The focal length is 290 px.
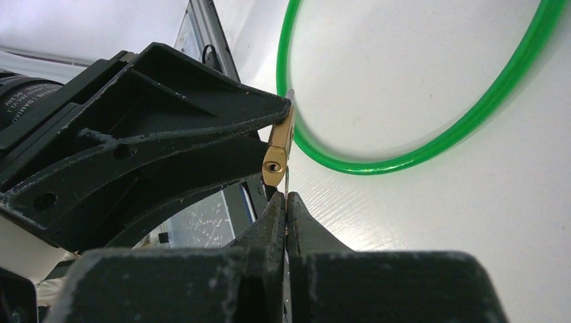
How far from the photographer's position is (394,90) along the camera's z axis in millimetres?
259

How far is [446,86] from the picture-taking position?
223mm

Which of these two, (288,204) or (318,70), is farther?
(318,70)

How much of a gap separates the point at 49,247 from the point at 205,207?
456 mm

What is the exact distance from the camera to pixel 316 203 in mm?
341

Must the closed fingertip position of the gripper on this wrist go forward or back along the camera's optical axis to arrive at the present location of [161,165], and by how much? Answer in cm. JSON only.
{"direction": "forward", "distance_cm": 2.4}

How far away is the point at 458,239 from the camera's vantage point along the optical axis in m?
0.217

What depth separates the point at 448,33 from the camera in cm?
22.2

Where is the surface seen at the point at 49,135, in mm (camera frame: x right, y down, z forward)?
(-95, -10, 114)

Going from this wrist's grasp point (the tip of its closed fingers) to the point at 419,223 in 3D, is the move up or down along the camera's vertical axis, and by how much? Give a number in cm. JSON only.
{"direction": "down", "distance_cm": 3.3}

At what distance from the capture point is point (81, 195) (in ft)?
0.389

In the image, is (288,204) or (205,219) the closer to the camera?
(288,204)

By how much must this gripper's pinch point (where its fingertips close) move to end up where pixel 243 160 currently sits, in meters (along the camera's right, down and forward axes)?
(-0.026, -0.019, 0.028)

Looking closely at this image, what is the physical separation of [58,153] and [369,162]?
237mm

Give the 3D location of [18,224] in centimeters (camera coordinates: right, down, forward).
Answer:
(-12.0, 2.8, 12.7)

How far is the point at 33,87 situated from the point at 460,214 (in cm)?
28.2

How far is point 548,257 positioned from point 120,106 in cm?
25.8

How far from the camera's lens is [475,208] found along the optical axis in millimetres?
207

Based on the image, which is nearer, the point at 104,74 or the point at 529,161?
the point at 104,74

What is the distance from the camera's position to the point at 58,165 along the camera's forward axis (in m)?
0.108

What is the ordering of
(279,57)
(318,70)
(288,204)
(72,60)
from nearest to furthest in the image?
(288,204), (318,70), (279,57), (72,60)

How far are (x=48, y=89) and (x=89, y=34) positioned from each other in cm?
66.0

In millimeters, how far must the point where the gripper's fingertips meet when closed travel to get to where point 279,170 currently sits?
14

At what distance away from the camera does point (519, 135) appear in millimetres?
187

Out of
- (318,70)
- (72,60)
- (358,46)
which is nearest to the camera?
(358,46)

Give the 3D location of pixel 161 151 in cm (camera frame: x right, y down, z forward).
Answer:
(-5.7, -0.5, 13.1)

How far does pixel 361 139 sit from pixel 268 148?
0.167 metres
